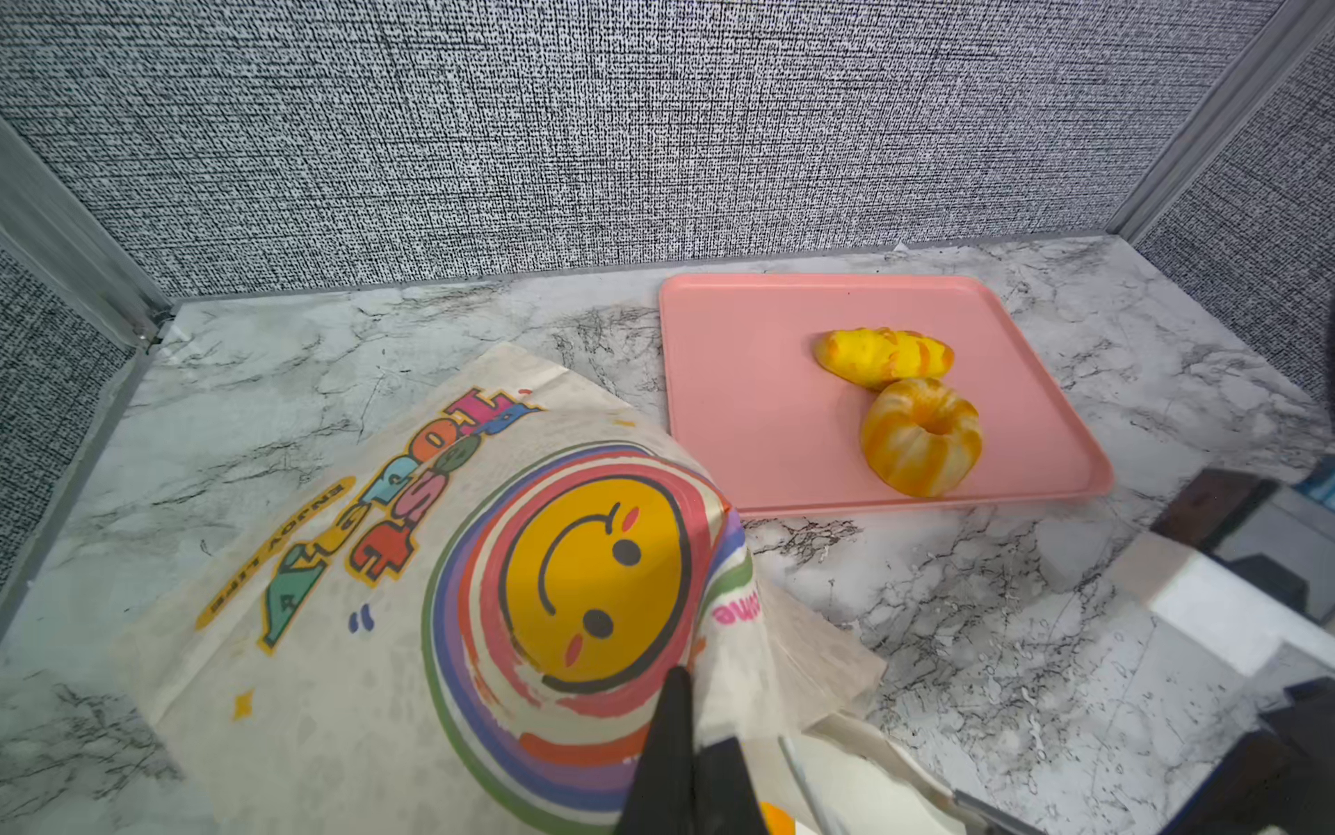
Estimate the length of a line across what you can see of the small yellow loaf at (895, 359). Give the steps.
True size ≈ 12.2 cm
Edges: (816, 359), (952, 359)
Apparent size = 952 - 816 = 136 px
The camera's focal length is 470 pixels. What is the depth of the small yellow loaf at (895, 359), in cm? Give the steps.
Distance = focal length * true size / apparent size = 470 * 12.2 / 136 = 42.2 cm
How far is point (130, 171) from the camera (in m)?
0.376
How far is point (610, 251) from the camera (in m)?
0.529
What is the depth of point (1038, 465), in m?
0.412
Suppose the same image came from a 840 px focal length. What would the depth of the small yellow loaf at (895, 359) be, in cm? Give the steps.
Distance = focal length * true size / apparent size = 840 * 12.2 / 136 = 75.4 cm
